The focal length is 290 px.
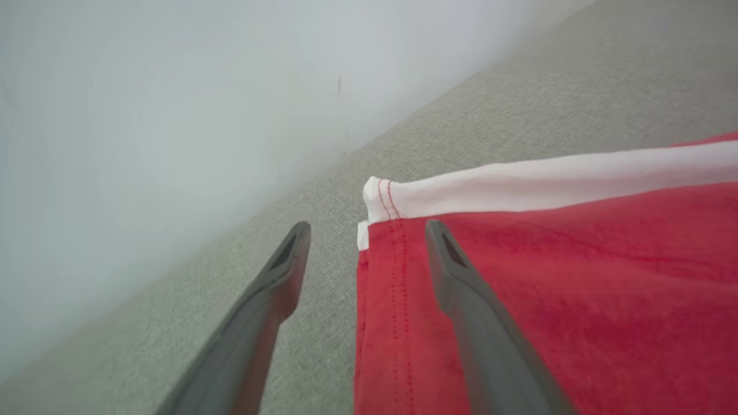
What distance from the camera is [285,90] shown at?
13.54 inches

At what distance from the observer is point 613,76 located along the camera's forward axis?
0.789 feet

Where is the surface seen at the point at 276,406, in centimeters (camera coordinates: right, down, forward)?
(-3.9, 8.4, 11.5)

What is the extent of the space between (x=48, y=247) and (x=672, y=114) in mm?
562

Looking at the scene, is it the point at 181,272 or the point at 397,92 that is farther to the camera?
the point at 397,92

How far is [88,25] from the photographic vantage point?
23.2 centimetres

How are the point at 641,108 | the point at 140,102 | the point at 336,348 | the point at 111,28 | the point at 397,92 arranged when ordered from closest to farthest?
the point at 336,348 < the point at 641,108 < the point at 111,28 < the point at 140,102 < the point at 397,92

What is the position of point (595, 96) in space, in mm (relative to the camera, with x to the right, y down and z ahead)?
(176, -87, 224)

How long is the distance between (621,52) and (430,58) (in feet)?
0.746

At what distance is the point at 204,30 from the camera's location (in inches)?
10.93

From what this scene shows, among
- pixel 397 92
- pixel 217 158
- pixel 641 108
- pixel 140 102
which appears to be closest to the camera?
pixel 641 108

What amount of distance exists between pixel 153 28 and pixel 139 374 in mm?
287

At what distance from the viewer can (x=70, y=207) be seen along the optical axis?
0.917ft

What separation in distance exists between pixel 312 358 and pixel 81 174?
0.317 m

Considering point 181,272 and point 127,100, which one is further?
point 127,100

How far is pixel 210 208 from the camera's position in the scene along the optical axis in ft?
1.176

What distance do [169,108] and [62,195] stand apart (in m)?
0.138

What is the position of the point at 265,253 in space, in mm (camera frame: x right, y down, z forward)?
(-69, 31, 190)

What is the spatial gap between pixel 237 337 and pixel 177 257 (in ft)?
1.220

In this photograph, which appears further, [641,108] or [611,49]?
[611,49]

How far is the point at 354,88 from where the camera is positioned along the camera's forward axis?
388 mm

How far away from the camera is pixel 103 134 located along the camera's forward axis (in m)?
0.270

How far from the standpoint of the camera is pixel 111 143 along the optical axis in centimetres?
27.7
